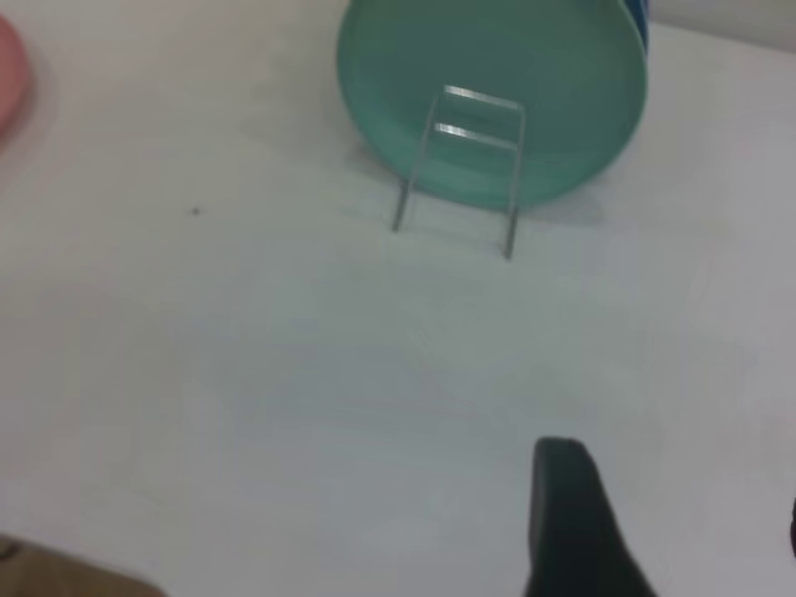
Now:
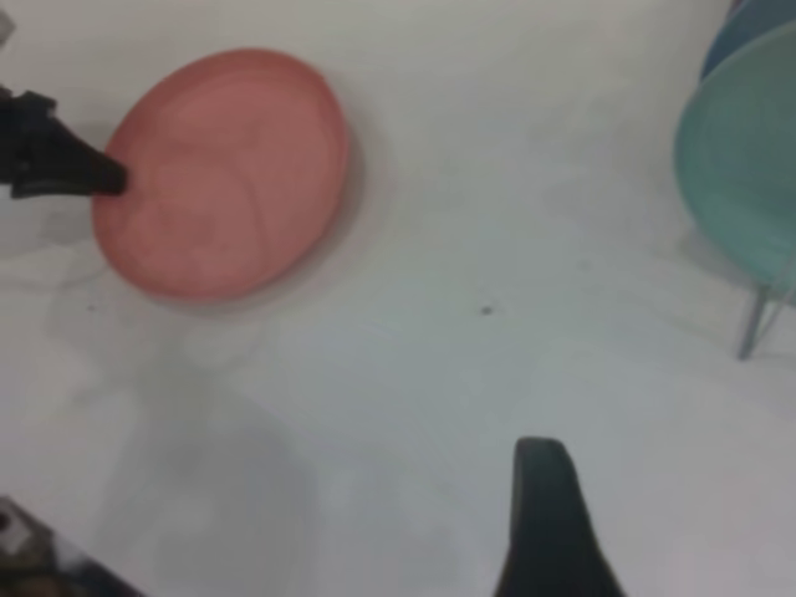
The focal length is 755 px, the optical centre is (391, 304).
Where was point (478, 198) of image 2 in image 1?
[181, 125]
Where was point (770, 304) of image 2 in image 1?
[411, 192]
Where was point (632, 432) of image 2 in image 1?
[322, 287]
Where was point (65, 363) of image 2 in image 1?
out of view
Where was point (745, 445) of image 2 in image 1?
[401, 286]
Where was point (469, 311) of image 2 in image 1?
[181, 211]
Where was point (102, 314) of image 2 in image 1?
out of view
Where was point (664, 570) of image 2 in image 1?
[353, 375]
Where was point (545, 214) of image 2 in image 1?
[240, 138]
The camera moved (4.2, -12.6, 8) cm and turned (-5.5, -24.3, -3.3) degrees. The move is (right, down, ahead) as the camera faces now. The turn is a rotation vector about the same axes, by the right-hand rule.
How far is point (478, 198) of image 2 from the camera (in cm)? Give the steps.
Match in image 1: (181, 125)
Lens distortion: small
Without the rotation = (181, 125) rotated by (5.5, 24.3, 3.3) degrees = (519, 48)
Disparity in y = 48 - 198 = -150 px
Pixels from centre = 48 - 304 = -256 px
Depth = (focal length × move down - pixels from centre × move ahead) / disparity = (755 × (-12.6) - (-256) × 8) / (-150) = (-9513 - (-2048)) / (-150) = -7465 / (-150) = 49.8 cm
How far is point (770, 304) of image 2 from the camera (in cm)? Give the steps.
Match in image 1: (411, 192)
Lens distortion: small
Without the rotation = (411, 192) rotated by (5.5, 24.3, 3.3) degrees = (771, 110)
Disparity in y = 110 - 304 = -194 px
Pixels from centre = 110 - 304 = -194 px
Depth = (focal length × move down - pixels from centre × move ahead) / disparity = (755 × (-12.6) - (-194) × 8) / (-194) = (-9513 - (-1552)) / (-194) = -7961 / (-194) = 41.0 cm
